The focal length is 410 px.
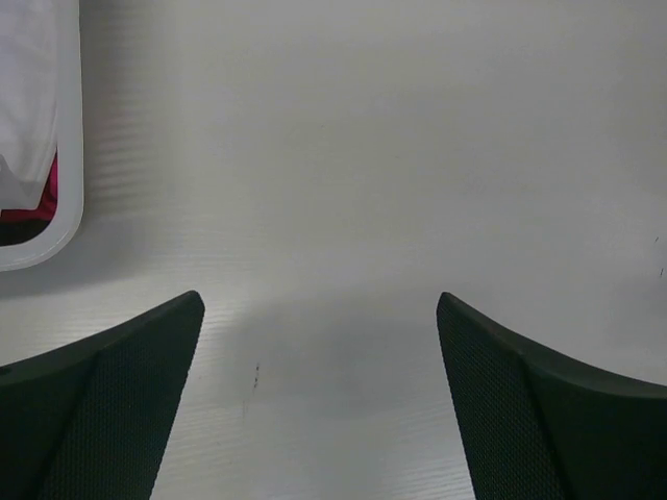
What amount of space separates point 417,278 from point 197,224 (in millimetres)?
201

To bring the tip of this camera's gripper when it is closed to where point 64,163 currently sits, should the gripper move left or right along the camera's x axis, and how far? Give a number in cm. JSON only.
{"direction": "left", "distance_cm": 15.4}

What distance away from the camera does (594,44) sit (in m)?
0.471

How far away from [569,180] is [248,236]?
337 mm

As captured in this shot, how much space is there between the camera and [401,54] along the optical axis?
0.419 m

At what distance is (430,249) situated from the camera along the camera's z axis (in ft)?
1.261

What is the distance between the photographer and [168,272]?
0.337m

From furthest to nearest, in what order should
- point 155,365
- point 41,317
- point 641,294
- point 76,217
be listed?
1. point 641,294
2. point 41,317
3. point 76,217
4. point 155,365

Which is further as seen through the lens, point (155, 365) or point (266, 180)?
point (266, 180)

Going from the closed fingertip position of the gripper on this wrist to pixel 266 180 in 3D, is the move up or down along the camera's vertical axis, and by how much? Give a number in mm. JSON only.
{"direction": "up", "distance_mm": 82}

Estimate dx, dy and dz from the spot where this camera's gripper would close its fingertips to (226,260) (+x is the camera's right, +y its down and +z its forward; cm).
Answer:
(-8.5, -1.1, 19.8)

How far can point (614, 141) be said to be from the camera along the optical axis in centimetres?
45.0

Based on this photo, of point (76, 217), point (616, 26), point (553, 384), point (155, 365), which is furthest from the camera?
point (616, 26)

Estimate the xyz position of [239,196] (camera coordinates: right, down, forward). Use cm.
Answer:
(-8.3, -5.1, 36.0)

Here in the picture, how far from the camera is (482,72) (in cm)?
43.4

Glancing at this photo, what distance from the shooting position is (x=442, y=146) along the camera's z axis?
40.8 centimetres

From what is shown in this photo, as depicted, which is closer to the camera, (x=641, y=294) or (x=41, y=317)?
(x=41, y=317)

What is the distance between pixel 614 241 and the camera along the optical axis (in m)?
0.425

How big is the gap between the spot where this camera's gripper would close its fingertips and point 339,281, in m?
0.213

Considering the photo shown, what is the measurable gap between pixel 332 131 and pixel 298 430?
10.53 inches

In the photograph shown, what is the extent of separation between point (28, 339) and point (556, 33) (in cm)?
60.2

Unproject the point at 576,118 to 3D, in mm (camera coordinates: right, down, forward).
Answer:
(268, -150, 446)

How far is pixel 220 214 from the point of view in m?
0.354

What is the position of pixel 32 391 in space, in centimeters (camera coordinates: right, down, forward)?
(-4.9, 2.2, 6.6)

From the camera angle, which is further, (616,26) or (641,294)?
(616,26)

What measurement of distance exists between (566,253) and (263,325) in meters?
0.309

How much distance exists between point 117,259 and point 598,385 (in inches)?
13.54
